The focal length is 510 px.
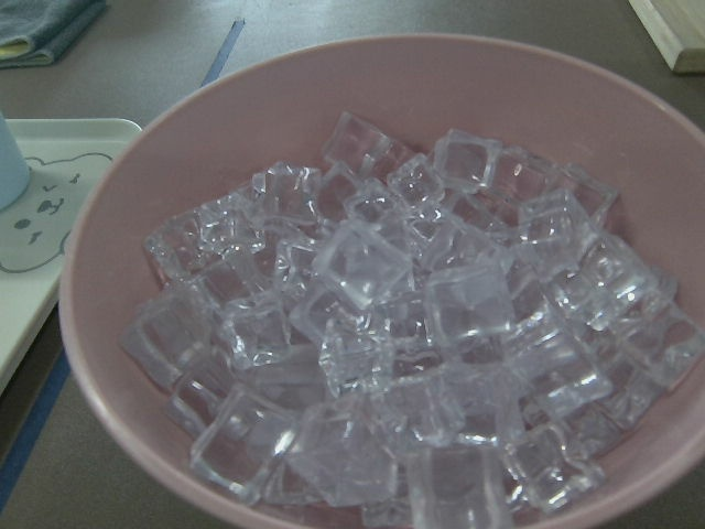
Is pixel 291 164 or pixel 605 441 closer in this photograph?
pixel 605 441

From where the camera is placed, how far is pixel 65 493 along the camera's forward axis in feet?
0.66

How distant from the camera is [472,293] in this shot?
6.64 inches

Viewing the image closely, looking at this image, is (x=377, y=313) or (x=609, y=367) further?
(x=377, y=313)

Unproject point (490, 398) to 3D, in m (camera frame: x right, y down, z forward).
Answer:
(0.040, 0.038, 0.149)

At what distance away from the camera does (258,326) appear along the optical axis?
170mm

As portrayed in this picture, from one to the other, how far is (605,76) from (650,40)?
0.880 ft

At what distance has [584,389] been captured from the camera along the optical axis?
0.488 ft

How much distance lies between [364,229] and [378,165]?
0.06m

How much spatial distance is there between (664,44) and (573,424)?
34.0 cm

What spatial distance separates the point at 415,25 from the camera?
43.5cm

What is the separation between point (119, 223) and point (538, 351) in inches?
5.80

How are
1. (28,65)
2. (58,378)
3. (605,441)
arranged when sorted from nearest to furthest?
(605,441), (58,378), (28,65)

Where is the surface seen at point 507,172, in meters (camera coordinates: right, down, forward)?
(0.063, -0.039, 0.208)

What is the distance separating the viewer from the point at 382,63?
0.720 feet

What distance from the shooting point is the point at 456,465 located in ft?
0.44

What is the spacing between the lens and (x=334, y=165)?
0.740 ft

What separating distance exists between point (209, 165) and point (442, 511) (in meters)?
0.16

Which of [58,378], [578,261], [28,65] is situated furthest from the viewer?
[28,65]

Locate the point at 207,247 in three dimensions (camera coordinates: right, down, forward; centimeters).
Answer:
(-5.3, -0.7, 18.9)

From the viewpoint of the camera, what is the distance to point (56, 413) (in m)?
0.22

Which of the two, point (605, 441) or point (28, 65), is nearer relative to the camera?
point (605, 441)

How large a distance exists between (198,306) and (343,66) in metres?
0.12
